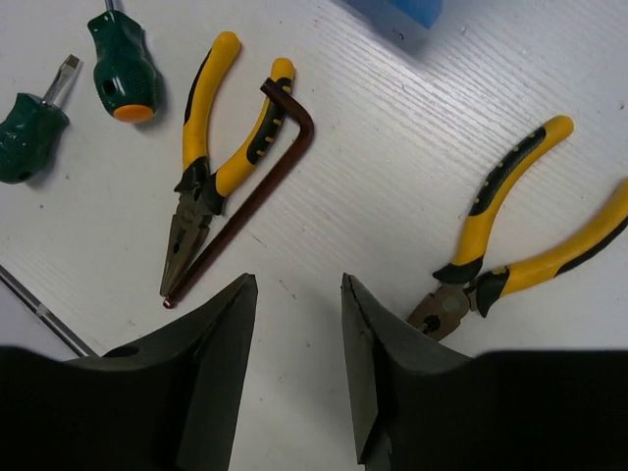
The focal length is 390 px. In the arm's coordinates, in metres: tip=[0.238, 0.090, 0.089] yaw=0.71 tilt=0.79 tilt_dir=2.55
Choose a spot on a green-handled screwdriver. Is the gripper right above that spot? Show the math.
Green-handled screwdriver: pixel (33, 125)
Going straight down, the gripper lands at: (339, 253)
Error right in the picture ≈ -0.196 m
Error up in the picture ≈ 0.077 m
Picture right, in the arm's axes = (cos(yaw), sin(yaw)) = (cos(0.71), sin(0.71)) = (0.758, 0.652)
Picture up, in the arm's axes = (-sin(yaw), cos(yaw)) = (-0.652, 0.758)
Move = error right × picture right + error up × picture up = -0.196 × (0.758, 0.652) + 0.077 × (-0.652, 0.758) = (-0.199, -0.069) m
New position = tip + move = (0.238, 0.090) + (-0.199, -0.069) = (0.039, 0.021) m
Length of the move = √((-0.199)² + (-0.069)²) = 0.211 m
Lined up (within 0.02 m)? 0.211 ≥ 0.02, so no
